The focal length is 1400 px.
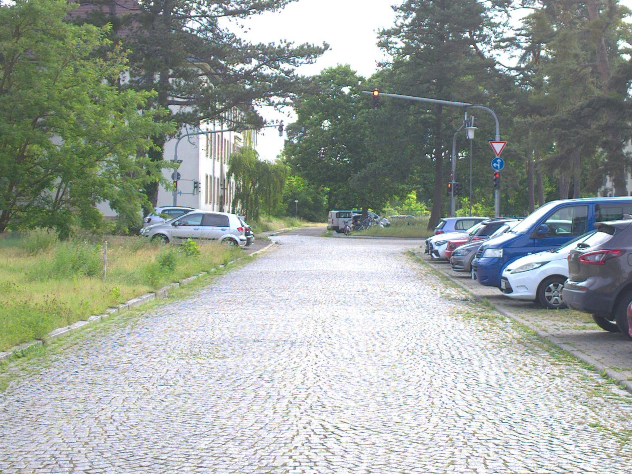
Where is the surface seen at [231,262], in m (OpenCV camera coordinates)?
(-2.41, 0.72, 39.74)

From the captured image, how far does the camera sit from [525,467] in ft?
28.7

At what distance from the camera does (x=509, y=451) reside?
9253 millimetres

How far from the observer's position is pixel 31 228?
158 feet

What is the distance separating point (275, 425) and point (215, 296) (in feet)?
55.3

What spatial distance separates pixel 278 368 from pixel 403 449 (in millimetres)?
5020

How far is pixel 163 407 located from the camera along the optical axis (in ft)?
36.9

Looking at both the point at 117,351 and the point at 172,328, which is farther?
the point at 172,328

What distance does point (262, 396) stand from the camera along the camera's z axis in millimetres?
11802

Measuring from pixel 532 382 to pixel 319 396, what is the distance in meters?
2.61

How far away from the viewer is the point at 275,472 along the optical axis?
8.31 metres

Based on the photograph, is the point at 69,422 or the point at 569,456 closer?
the point at 569,456

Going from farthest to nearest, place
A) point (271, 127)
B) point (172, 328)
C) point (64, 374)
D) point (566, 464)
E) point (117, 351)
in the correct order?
point (271, 127) → point (172, 328) → point (117, 351) → point (64, 374) → point (566, 464)

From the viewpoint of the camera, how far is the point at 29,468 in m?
8.62

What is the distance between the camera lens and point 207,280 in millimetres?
32078

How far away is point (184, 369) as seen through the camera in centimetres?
1395

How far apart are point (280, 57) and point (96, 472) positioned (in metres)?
63.6

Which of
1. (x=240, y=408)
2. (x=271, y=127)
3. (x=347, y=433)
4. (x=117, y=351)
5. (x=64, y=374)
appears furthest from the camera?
(x=271, y=127)

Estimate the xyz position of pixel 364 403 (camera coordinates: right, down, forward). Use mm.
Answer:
(401, 1360, 11477)

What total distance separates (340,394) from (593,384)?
310 centimetres

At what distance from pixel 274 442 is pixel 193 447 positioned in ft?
2.09

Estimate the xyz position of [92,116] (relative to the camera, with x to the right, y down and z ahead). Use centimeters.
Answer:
(-767, -410, 4796)

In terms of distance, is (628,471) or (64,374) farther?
(64,374)
